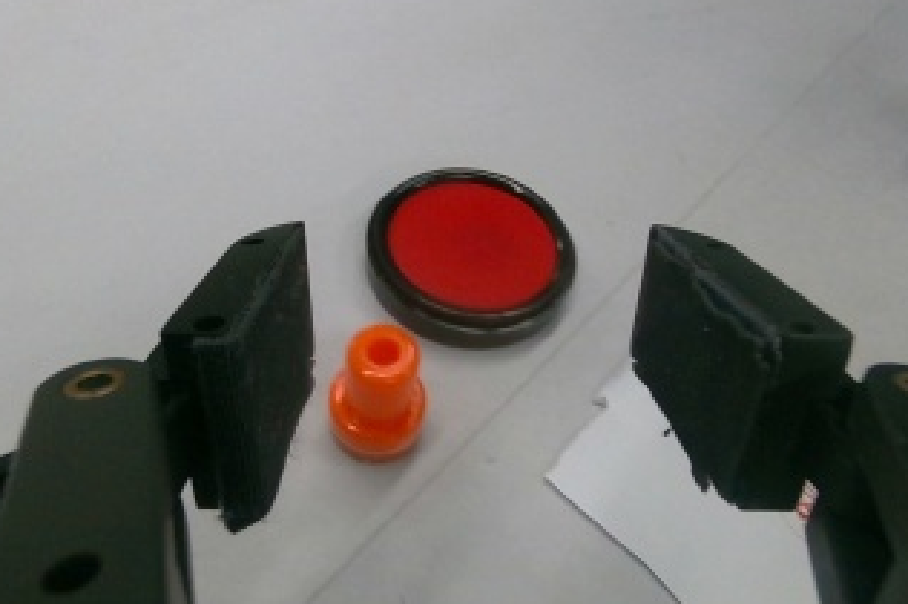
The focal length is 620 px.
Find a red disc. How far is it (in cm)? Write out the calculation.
Position in the image: (469, 237)
Edge pixels: (389, 247), (556, 247)
Apparent size = 556 - 389 = 167 px
True size ≈ 5.5 cm
Distance = focal length · true size / apparent size = 620 · 5.5 / 167 = 20.4 cm
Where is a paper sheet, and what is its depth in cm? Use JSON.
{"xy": [722, 553], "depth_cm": 16.3}
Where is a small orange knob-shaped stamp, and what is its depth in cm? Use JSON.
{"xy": [377, 395], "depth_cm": 14.6}
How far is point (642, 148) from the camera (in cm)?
26.1
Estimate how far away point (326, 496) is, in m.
0.16
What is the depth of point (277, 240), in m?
0.10
